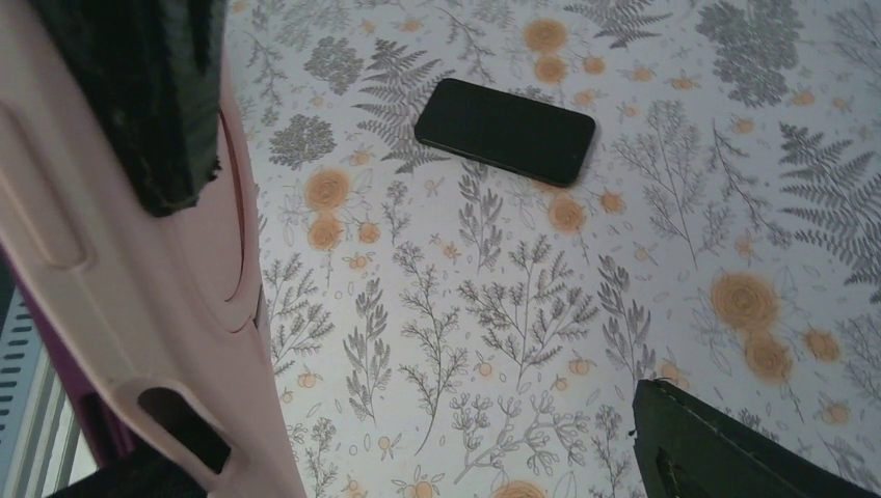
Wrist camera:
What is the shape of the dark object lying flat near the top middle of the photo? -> A rectangle with rounded corners
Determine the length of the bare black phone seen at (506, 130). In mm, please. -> Around 147 mm.
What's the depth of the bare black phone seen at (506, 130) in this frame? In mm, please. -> Around 384 mm.
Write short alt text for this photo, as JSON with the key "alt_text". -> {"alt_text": "A black phone lying on a white surface printed with grey plants and orange flowers, with a pale pink object at the left."}
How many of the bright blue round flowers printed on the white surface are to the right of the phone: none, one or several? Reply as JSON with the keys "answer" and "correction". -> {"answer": "none", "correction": "The round flowers printed on the surface are yellow-orange, not bright blue."}
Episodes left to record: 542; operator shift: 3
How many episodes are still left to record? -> There are 542 episodes left to record.
